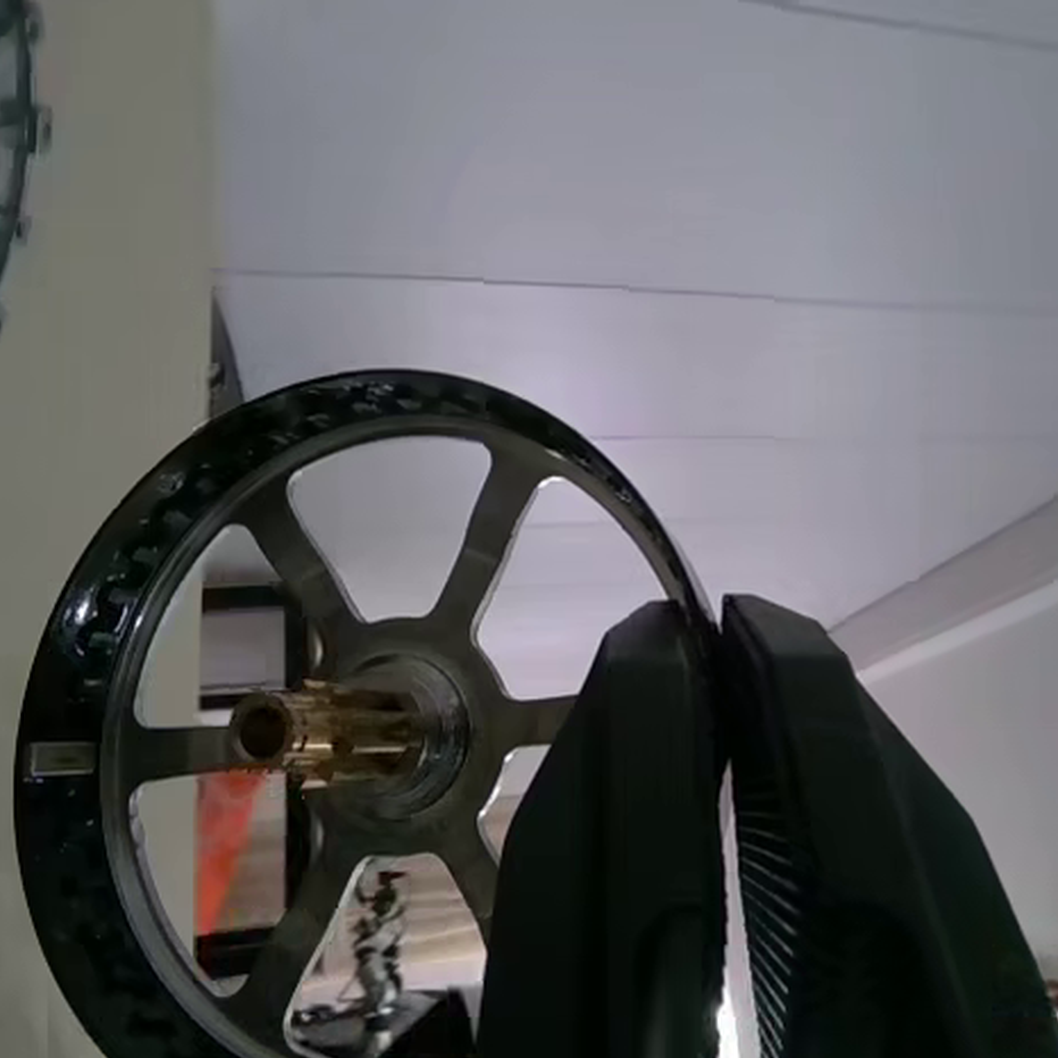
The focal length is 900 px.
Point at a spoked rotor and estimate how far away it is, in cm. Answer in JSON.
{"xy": [398, 732], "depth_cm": 9.7}
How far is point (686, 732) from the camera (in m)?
0.071
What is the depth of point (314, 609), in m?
0.106
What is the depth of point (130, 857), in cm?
10.2
